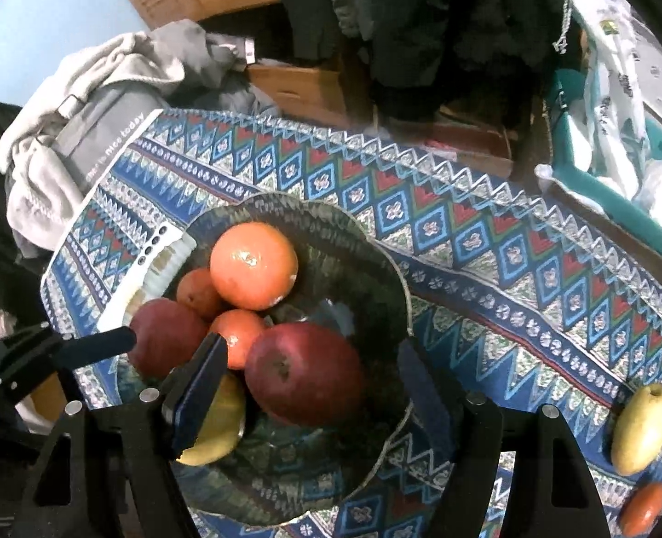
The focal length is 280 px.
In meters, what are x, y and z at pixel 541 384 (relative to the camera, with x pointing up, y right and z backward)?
(-0.080, 0.149, -0.146)

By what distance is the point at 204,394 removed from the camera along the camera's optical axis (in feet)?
0.275

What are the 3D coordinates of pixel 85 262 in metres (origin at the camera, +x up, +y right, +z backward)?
(0.009, -0.360, -0.303)

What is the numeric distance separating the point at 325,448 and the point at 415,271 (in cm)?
14.4

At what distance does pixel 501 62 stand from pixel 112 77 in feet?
2.060

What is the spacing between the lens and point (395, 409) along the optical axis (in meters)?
0.163

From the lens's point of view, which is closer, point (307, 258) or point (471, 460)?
point (471, 460)

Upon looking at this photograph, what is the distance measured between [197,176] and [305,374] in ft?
0.896

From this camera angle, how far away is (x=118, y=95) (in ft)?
1.047

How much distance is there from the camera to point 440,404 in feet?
0.241

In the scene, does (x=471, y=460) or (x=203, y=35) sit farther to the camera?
(x=203, y=35)

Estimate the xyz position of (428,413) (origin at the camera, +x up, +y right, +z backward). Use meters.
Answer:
(-0.047, 0.033, -0.081)

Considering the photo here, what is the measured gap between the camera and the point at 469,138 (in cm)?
52.5

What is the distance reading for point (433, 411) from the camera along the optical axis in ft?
0.253

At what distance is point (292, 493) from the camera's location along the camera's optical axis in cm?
15.9

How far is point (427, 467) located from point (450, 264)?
5.56 inches

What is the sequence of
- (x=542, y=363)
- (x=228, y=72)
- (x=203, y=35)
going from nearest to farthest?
(x=542, y=363) < (x=203, y=35) < (x=228, y=72)

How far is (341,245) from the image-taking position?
0.230 m

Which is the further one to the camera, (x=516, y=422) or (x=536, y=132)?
(x=536, y=132)

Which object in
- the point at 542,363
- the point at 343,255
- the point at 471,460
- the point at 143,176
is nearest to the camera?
the point at 471,460

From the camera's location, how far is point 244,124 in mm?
292

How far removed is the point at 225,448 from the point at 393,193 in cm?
23.3

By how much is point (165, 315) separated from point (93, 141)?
41.4 cm
